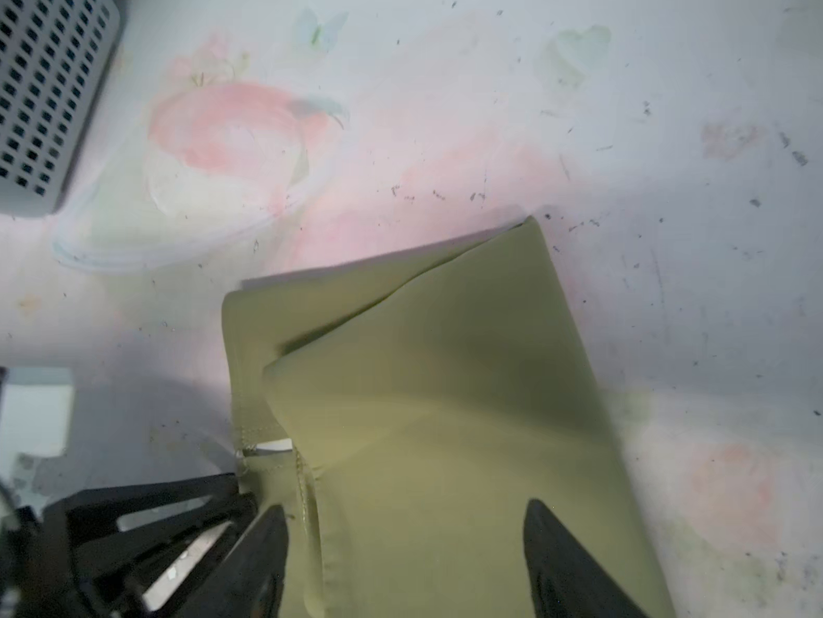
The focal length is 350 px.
Operator: Is the cloth at (414, 364) still farther away than 0.3 m along the line the tool tip is pointing?
Robot: No.
Operator: What is the full left/right, up/down, forward/back move of the jaws toward the white basket at (1, 84)? Roughly is fine.
Robot: Left by 0.27 m; up by 0.11 m; forward by 0.23 m.
Operator: Sideways distance, fingertips to the cloth at (414, 364)? Roughly is fine.
Robot: Right by 0.01 m.
